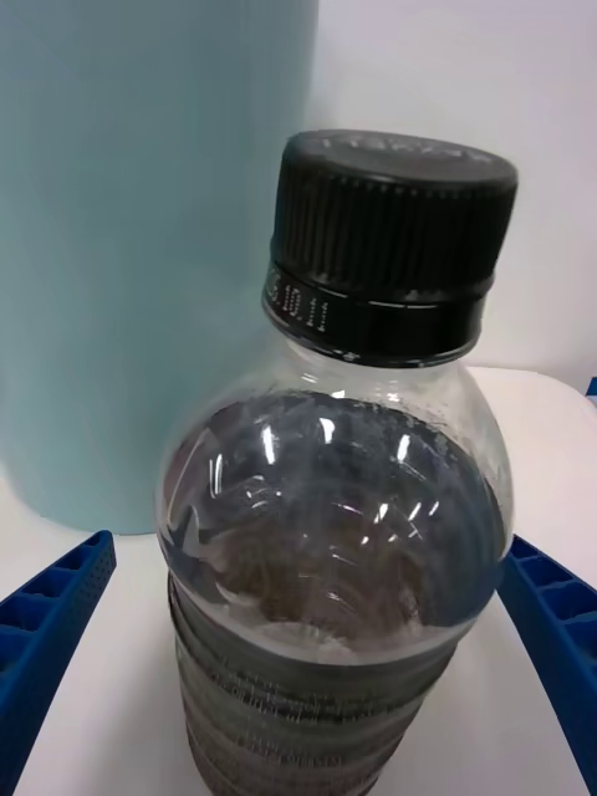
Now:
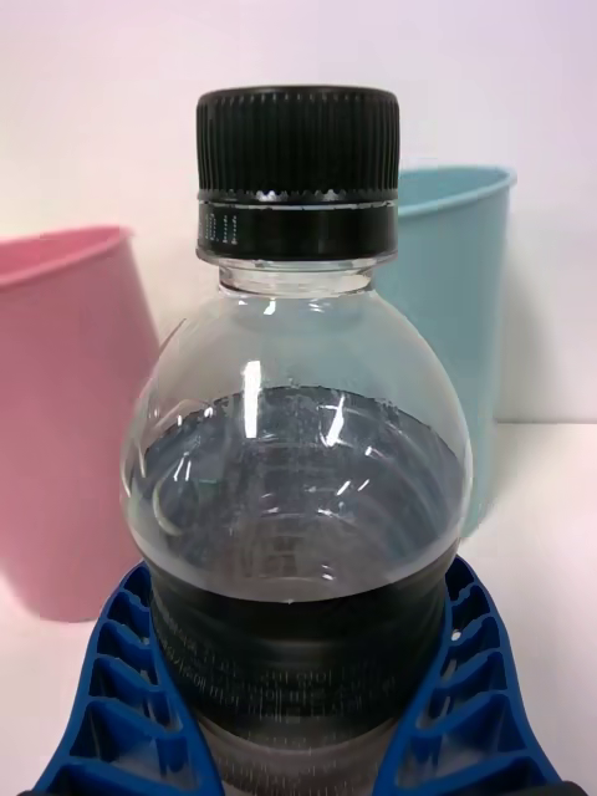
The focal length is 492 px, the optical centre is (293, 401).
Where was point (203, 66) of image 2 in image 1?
out of view
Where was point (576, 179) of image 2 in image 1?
[415, 19]
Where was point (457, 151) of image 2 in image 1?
out of view
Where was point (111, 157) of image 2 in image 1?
out of view
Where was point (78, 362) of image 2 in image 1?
out of view
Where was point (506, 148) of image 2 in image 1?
out of view
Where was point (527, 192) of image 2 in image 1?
[354, 24]
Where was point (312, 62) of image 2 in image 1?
out of view
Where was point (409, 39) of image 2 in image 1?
out of view
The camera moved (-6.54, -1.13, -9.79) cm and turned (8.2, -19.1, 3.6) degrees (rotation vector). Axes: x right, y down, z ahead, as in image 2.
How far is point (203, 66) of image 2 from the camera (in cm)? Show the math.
Match in image 1: out of view, so can't triangulate
Depth by eye: about 35.7 cm
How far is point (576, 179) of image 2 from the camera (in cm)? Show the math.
Match in image 1: (415, 19)
Lens distortion: too large to triangulate
Depth by eye: about 34.1 cm
